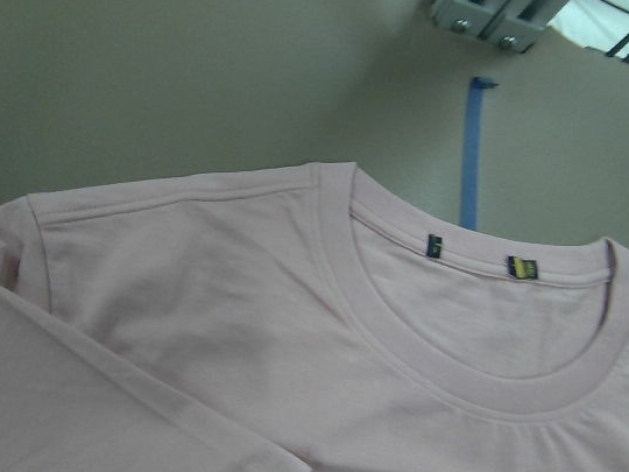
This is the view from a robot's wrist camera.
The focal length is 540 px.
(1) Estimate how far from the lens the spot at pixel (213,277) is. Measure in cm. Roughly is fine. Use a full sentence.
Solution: Seen from the camera, the spot at pixel (213,277) lies at a depth of 24 cm.
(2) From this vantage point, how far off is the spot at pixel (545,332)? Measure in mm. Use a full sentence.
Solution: The spot at pixel (545,332) is at a depth of 277 mm.
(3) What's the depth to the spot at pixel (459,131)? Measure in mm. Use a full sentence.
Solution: The spot at pixel (459,131) lies at roughly 311 mm from the camera.
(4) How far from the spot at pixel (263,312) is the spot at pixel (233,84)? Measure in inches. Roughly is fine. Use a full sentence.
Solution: In the real scene, the spot at pixel (233,84) and the spot at pixel (263,312) are separated by 5 in, point to point.
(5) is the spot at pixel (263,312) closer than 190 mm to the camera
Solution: no
